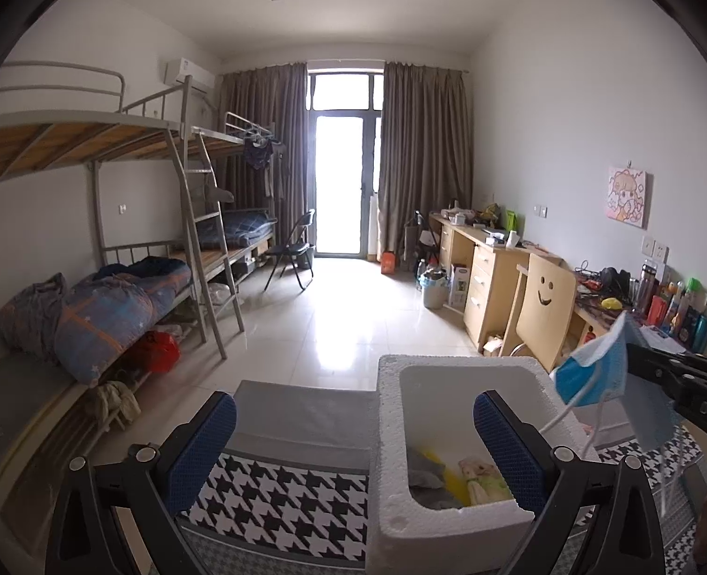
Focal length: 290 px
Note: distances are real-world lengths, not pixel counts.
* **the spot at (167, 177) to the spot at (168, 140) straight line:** 1.621 metres
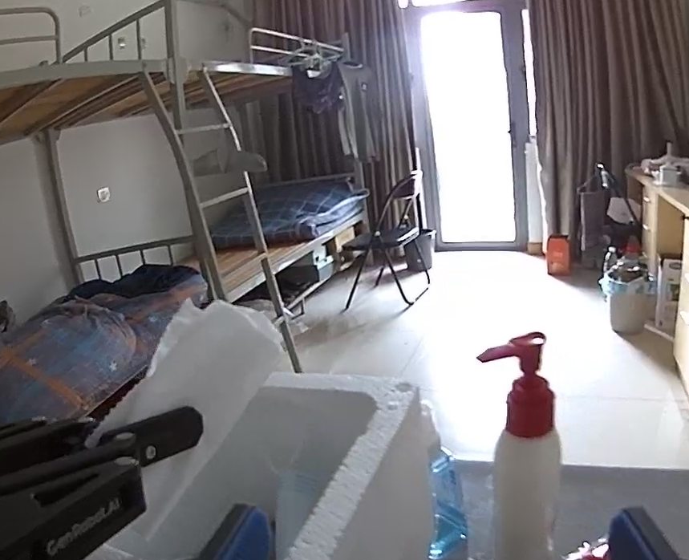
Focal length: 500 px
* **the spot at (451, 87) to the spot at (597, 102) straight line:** 1.101 metres
